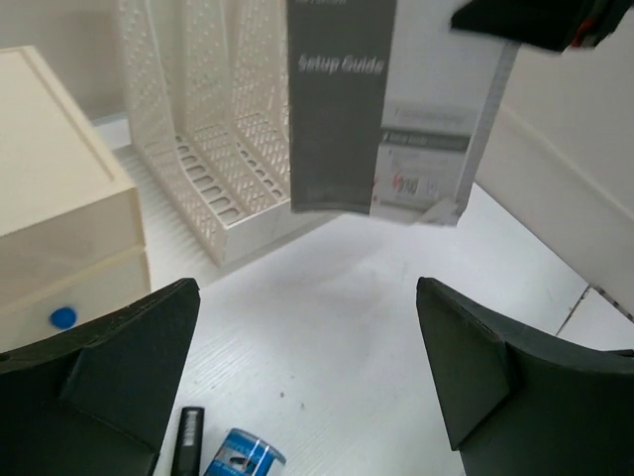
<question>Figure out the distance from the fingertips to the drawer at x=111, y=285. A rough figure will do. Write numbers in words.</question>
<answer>twenty-six centimetres</answer>
